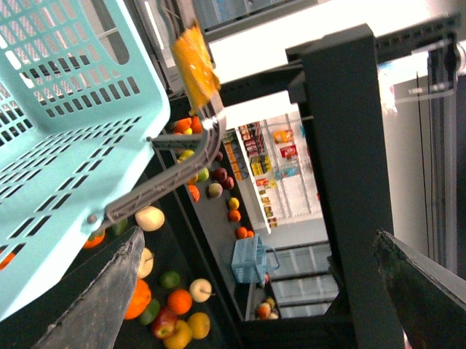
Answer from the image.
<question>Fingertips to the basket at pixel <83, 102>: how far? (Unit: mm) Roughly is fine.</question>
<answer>390 mm</answer>
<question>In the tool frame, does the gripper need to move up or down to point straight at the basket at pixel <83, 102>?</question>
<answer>down</answer>
